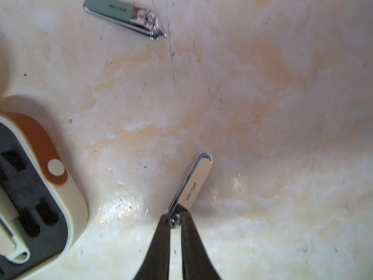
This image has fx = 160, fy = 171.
Between the small silver clipper at 191,187 and the open cream case at 21,194, what's the distance? I need it in metres. Answer in JSON. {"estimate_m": 0.127}
Could you figure out which of the open cream case at 21,194 and point 165,241 is farther away? Answer in JSON. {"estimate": "open cream case at 21,194"}
Along the viewing direction, how far away is point 212,26? I need it in metres. Answer in JSON. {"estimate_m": 0.117}
Checking: how far is the small silver clipper at 191,187 from my camera right now? I need it in metres. Answer in JSON. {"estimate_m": 0.125}
How far off is point 121,246 from whoever took this picture? I need it in metres. Answer in JSON. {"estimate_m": 0.124}
What's the spatial distance between point 121,246 and point 241,169? I need it in metres. Answer in JSON. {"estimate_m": 0.113}
